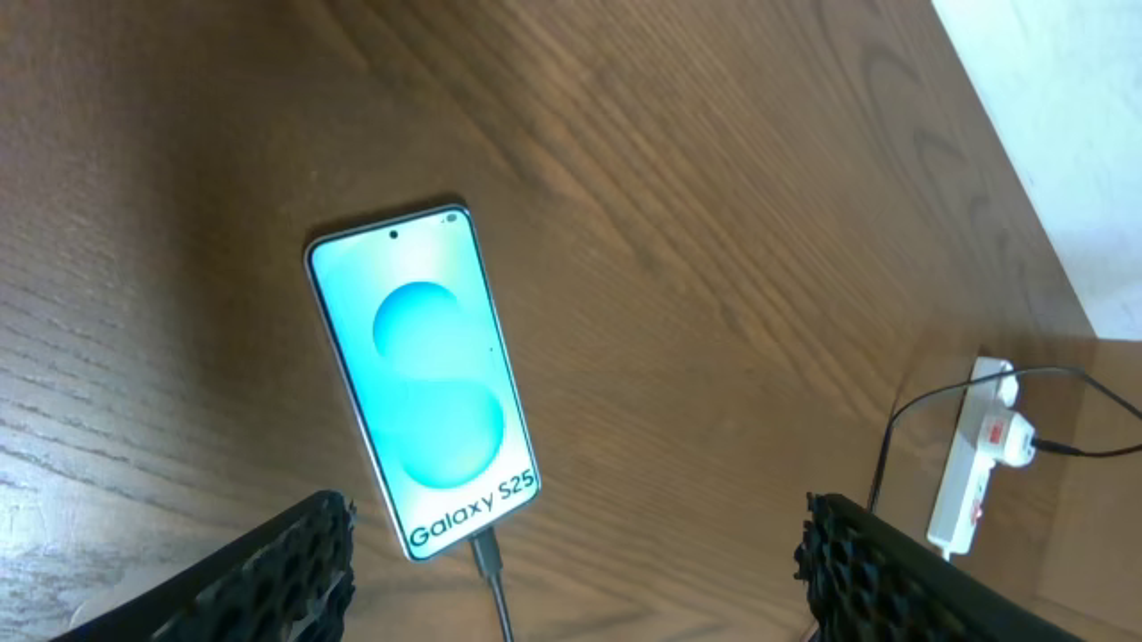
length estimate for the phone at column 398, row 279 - 0.143 meters.
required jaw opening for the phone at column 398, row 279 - 0.068 meters.
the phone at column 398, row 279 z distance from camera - 0.233 meters.
